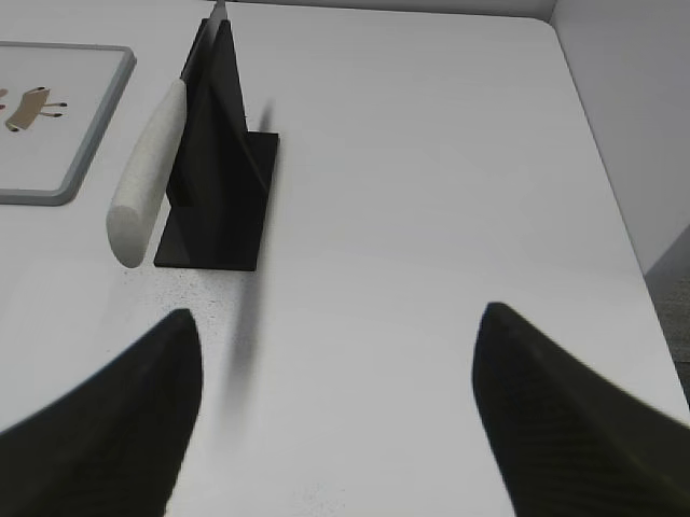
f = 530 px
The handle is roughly 0.8 inches across.
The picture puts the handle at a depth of 10.6 inches.
